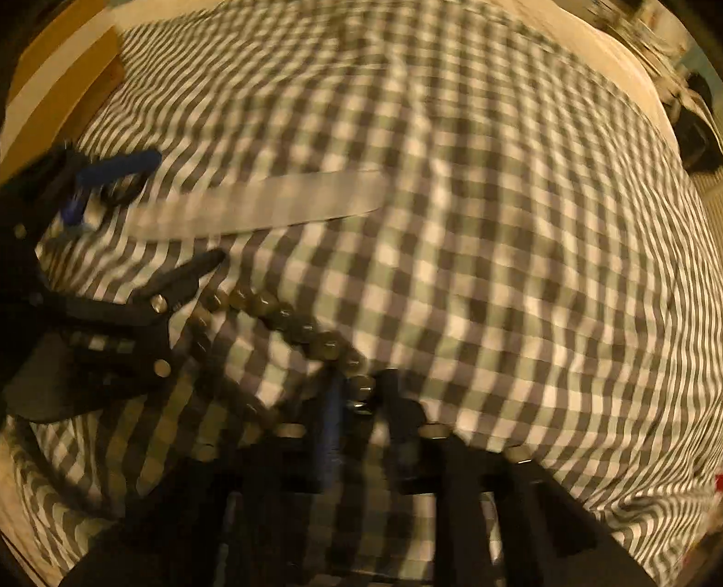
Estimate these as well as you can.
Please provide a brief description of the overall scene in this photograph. The photograph looks down on a rumpled checked cloth, on which a loop of round beads and a pale, flat strip are lying. Dark mechanical gripper parts reach in from the left and from the bottom of the image. Part of a brown object with a lighter band is visible in the upper left corner.
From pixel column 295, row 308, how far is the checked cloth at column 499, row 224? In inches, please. 3.9 inches
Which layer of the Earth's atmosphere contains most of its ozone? The stratosphere
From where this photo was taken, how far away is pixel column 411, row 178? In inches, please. 4.8 inches
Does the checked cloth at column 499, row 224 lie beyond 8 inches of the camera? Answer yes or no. no
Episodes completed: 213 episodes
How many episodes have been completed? A total of 213 episodes have been completed.
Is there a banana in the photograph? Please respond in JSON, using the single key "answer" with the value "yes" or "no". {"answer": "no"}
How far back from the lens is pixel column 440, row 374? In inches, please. 4.2 inches
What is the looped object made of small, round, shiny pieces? It is a string of beads, resembling a bracelet or a short necklace.
